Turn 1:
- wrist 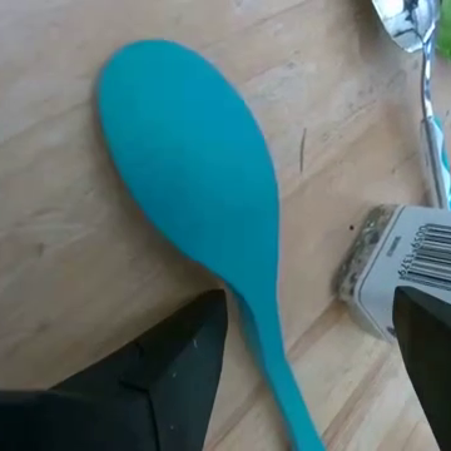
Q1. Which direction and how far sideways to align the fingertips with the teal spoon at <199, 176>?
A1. 2.5 cm to the left.

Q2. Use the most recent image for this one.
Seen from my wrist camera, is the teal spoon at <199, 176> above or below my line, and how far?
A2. 3.6 cm up.

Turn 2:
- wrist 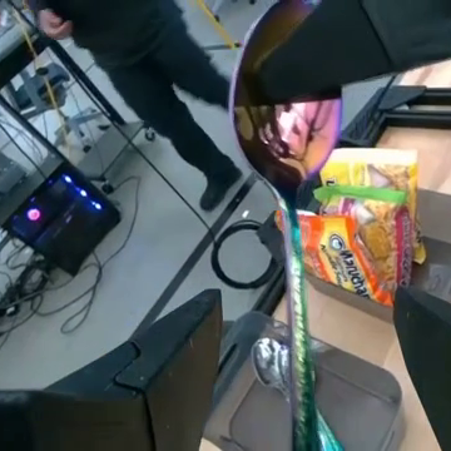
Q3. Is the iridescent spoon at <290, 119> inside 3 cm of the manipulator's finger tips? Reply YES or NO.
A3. NO.

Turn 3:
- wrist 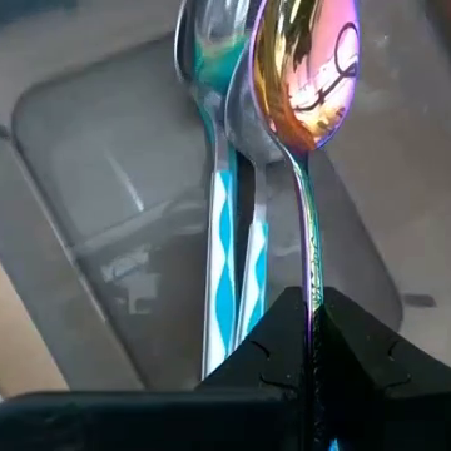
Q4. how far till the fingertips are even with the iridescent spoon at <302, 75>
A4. ~2.0 cm.

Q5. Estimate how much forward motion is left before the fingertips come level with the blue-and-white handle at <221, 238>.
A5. ~4.9 cm.

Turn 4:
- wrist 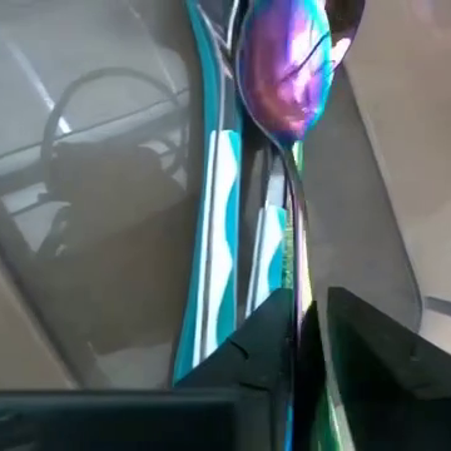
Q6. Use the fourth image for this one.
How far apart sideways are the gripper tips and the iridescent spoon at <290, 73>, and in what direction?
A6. 0.5 cm to the left.

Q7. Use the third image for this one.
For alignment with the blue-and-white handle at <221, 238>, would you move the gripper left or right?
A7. Left.

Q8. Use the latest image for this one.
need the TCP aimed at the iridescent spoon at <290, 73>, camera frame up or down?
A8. Up.

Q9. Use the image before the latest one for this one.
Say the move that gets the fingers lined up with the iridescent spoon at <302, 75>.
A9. 0.1 cm to the left, 5.7 cm up.

